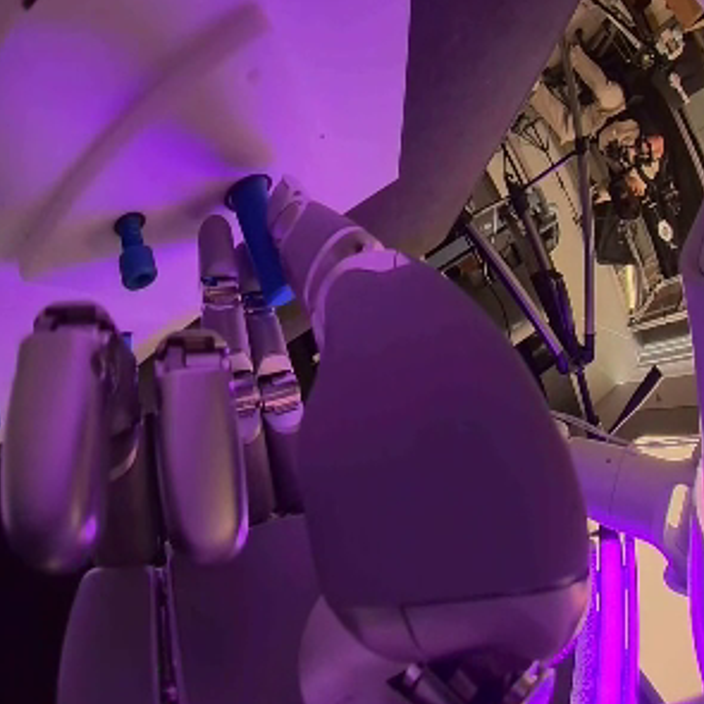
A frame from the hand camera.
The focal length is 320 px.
sensor-to-blue peg at x=261, y=242 distance (cm):
11.7
distance from the blue peg at x=261, y=242 to the point at x=56, y=189 (cm):
7.5
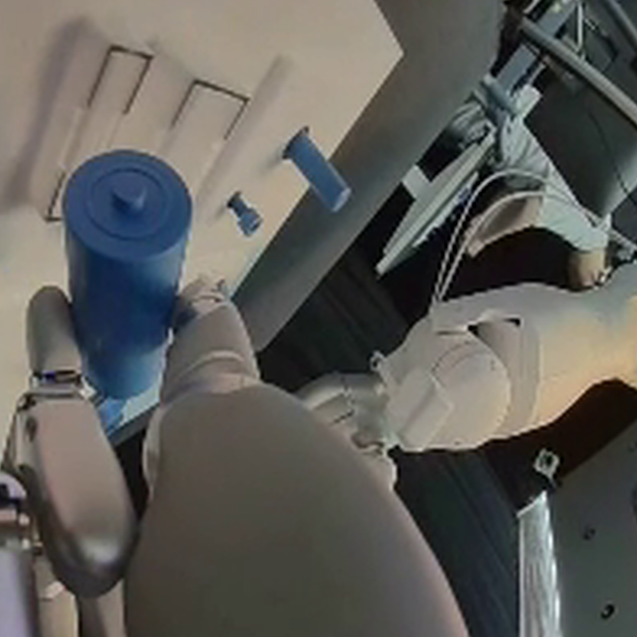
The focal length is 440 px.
sensor-to-point at x=99, y=105 distance (cm):
11.6
distance from the point at x=524, y=511 to the point at x=99, y=105 (cm):
326.7
